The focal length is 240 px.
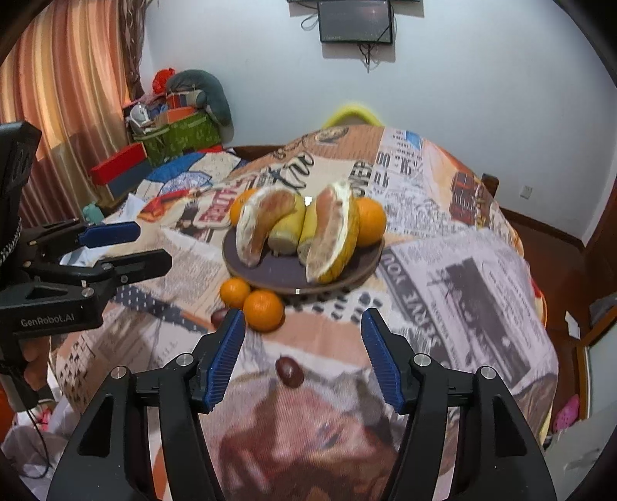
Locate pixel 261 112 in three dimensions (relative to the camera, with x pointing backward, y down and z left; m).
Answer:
(-1.412, -0.979, 0.278)

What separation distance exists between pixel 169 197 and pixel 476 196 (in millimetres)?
674

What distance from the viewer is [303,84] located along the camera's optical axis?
1193 mm

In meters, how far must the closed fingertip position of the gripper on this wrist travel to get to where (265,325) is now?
0.09

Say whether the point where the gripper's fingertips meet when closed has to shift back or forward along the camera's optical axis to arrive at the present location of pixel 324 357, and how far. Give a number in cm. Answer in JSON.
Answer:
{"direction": "forward", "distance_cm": 5.9}

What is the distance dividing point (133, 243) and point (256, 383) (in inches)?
13.65

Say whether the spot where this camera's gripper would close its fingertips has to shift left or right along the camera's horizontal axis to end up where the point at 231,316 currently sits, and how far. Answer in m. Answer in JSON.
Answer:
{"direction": "left", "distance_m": 0.034}

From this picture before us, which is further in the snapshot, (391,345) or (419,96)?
(419,96)

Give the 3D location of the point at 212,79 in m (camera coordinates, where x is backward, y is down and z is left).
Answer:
(-1.206, -1.189, 0.605)

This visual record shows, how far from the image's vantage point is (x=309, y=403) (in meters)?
0.16

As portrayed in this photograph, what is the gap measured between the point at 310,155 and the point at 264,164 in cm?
15.6

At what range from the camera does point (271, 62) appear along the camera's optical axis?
112.5cm

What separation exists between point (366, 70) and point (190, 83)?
115.0 cm

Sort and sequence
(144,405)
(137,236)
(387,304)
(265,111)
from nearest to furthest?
(144,405) < (137,236) < (387,304) < (265,111)

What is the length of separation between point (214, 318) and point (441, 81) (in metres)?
1.48

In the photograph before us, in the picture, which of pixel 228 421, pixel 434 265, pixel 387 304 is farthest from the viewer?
pixel 434 265

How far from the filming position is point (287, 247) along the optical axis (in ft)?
0.89

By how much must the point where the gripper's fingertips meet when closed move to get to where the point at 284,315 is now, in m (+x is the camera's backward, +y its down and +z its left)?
(-0.095, 0.021, 0.018)

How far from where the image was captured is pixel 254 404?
0.520 feet

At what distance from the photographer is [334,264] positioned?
210 millimetres

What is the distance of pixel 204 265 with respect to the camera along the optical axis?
27.9 centimetres

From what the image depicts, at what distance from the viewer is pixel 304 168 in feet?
1.56

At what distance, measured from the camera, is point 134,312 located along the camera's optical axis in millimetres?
222

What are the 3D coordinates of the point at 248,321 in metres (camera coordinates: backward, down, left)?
(-0.208, 0.060, 0.048)

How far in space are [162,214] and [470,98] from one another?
152.6 cm

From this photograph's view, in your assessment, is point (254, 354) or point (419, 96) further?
point (419, 96)

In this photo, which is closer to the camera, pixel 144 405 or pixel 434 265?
pixel 144 405
